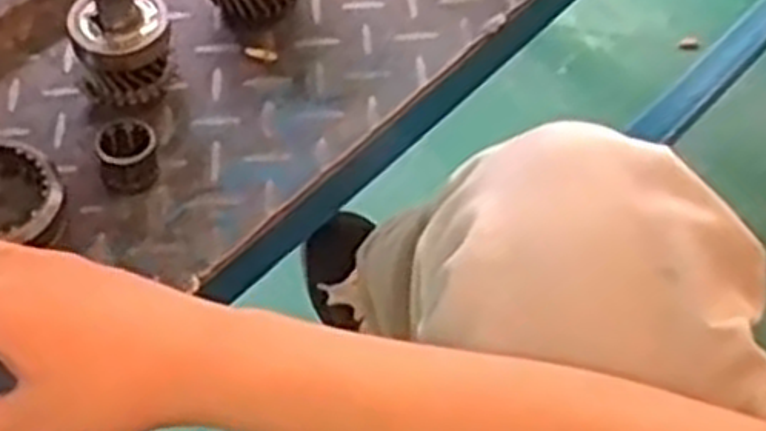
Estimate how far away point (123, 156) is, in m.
0.549
